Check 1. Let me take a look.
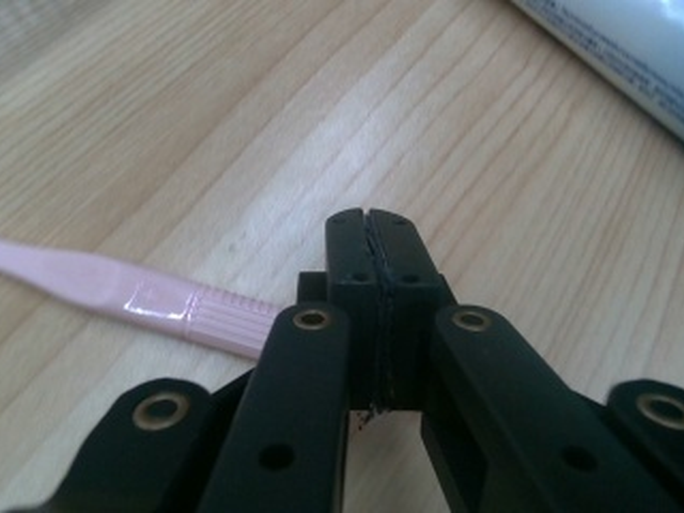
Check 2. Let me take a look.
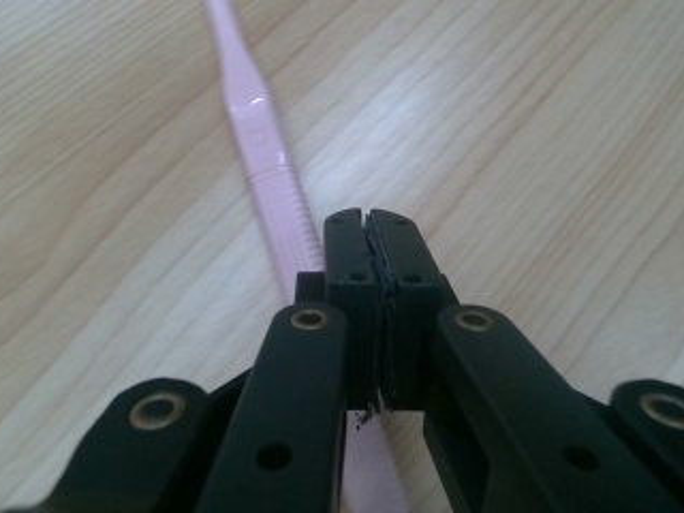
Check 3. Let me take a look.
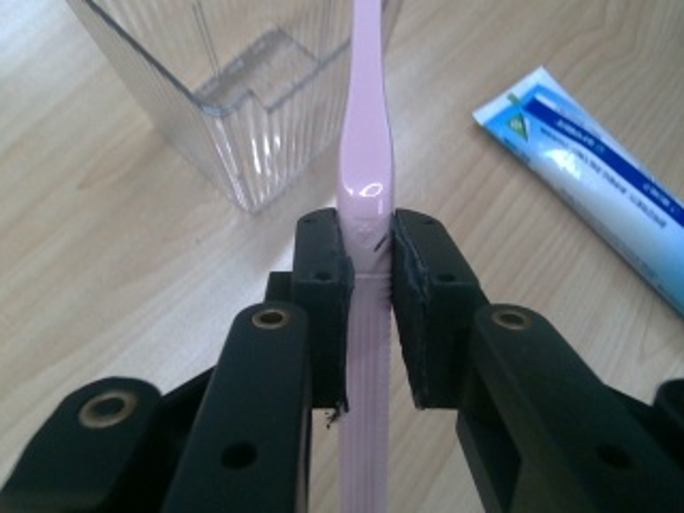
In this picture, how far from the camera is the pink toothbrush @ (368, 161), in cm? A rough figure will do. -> 10
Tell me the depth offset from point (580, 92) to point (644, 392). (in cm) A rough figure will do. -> -5
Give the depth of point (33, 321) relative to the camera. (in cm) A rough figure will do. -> 22
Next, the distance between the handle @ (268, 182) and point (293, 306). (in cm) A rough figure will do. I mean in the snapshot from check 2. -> 6
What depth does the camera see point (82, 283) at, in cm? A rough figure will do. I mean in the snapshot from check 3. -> 23
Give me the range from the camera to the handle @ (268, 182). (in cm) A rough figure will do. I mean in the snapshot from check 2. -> 13
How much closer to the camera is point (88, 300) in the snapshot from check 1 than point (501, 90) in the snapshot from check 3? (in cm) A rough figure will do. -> 18
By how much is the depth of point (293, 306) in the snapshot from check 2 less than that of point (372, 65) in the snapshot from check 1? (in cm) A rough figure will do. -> 6
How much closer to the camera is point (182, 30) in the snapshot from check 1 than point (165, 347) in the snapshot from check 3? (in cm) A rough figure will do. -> 10
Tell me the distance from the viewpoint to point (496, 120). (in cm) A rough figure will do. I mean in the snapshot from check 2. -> 13
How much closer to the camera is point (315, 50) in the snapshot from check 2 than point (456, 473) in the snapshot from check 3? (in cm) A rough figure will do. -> 9
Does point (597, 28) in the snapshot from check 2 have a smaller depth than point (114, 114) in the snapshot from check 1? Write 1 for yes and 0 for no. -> 0
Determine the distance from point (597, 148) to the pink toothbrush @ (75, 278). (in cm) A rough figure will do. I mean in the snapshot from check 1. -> 14
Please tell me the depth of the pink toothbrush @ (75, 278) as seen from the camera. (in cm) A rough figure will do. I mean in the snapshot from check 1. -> 11
